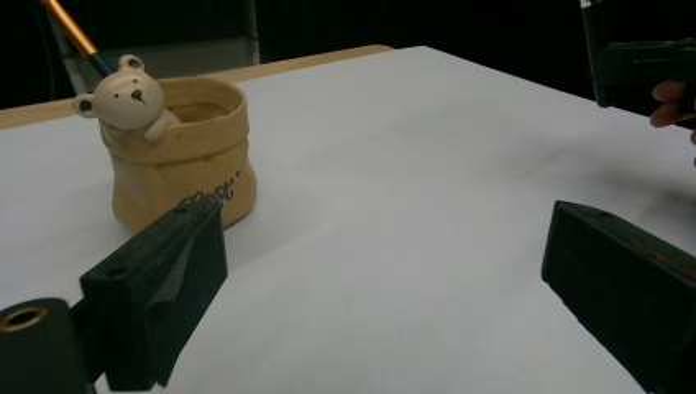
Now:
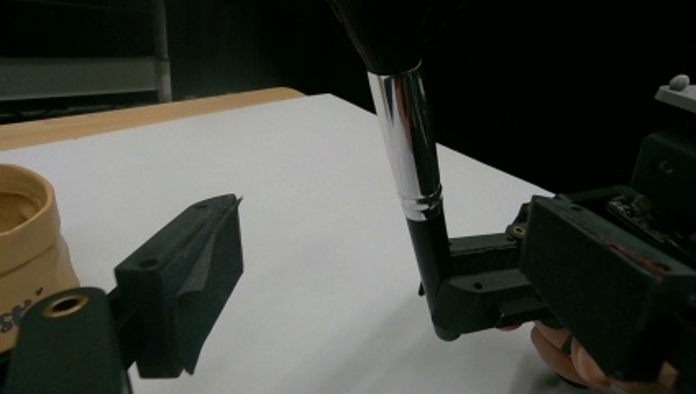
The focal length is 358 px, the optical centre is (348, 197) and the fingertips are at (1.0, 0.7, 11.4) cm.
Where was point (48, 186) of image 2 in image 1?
[242, 92]
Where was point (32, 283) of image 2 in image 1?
[233, 165]
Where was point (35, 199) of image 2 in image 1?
[227, 105]
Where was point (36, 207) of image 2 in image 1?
[227, 111]
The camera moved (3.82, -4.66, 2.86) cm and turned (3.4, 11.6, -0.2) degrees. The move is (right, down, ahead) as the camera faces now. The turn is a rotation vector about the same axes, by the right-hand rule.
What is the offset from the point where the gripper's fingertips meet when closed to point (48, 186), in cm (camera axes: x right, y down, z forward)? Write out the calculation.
In image 1: (242, 92)
Lens distortion: small
Without the rotation = (242, 92) rotated by (-3.4, -11.6, 0.2) degrees = (160, 106)
Parallax in x = 160 - 48 = 112 px
Pixels from centre = 160 - 348 = -188 px
Depth = (focal length * move right - pixels from centre * move ahead) / parallax = (358 * 3.82 - (-188) * 2.86) / 112 = (1367.56 - (-537.68)) / 112 = 1905.24 / 112 = 17.0 cm
Right of the camera: about -14.4 cm
Down from the camera: about -0.5 cm
Offset = (right, down, depth) - fingertips = (-14.4, -0.5, 17.0) - (1.0, 0.7, 11.4) = (-15.4, -1.2, 5.6) cm
Between the fingers? no
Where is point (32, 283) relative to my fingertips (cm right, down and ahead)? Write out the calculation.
In image 1: (233, 165)
Lens distortion: small
Without the rotation = (233, 165) rotated by (-3.4, -11.6, 0.2) degrees = (147, 184)
Parallax in x = 147 - 32 = 115 px
Pixels from centre = 147 - 348 = -201 px
Depth = (focal length * move right - pixels from centre * move ahead) / parallax = (358 * 3.82 - (-201) * 2.86) / 115 = (1367.56 - (-574.86)) / 115 = 1942.42 / 115 = 16.9 cm
Right of the camera: about -15.1 cm
Down from the camera: about 4.1 cm
Offset = (right, down, depth) - fingertips = (-15.1, 4.1, 16.9) - (1.0, 0.7, 11.4) = (-16.1, 3.4, 5.5) cm
Between the fingers? no
